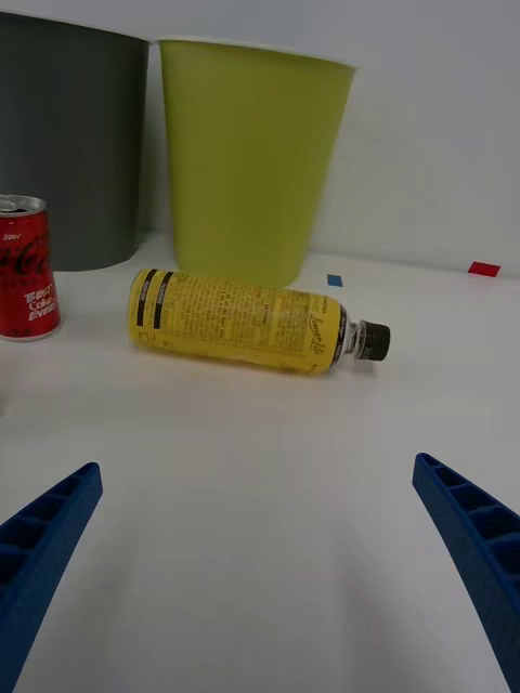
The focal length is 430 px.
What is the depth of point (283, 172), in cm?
41.9
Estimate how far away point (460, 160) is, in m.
0.56
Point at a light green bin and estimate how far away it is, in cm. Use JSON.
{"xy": [252, 157], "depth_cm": 40.3}
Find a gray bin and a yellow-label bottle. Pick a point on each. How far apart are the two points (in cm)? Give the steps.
Gray bin: at (67, 142), depth ≈ 39.7 cm
Yellow-label bottle: at (252, 322), depth ≈ 31.9 cm
Difference across the image ≈ 24.8 cm
Depth difference = 39.7 - 31.9 = 7.8 cm
Total distance = sqrt(difference across the image^2 + depth difference^2) = sqrt(24.8^2 + 7.8^2) = 26.0 cm
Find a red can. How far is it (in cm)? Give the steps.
Pixel: (26, 269)
Edge pixels: (30, 197), (30, 338)
Size in the image = 338 - 197 = 141 px
True size ≈ 11.0 cm
Distance from the camera = focal length * true size / size in the image = 430 * 11.0 / 141 = 33.5 cm
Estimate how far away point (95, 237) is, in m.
0.46
